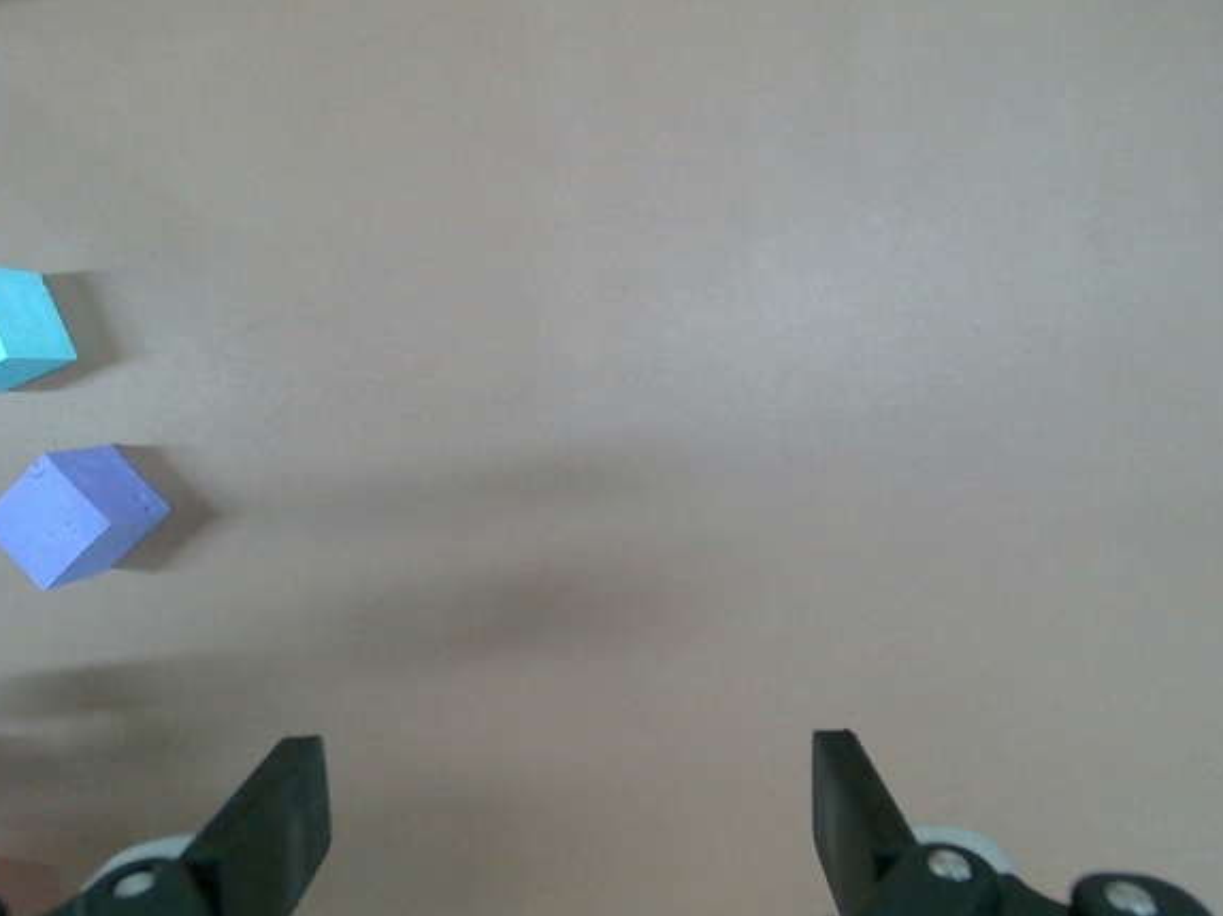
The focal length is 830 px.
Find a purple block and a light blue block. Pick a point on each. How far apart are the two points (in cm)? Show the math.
Purple block: pixel (79, 508), depth ~ 48.8 cm
Light blue block: pixel (5, 337), depth ~ 48.7 cm
Gap across the image ~ 11.1 cm
Depth gap = 48.8 - 48.7 = 0.1 cm
Distance = sqrt(gap across the image**2 + depth gap**2) = sqrt(11.1**2 + 0.1**2) = 11.1 cm
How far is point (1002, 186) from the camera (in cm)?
49.6
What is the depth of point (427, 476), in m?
0.535
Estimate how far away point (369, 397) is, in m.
0.533
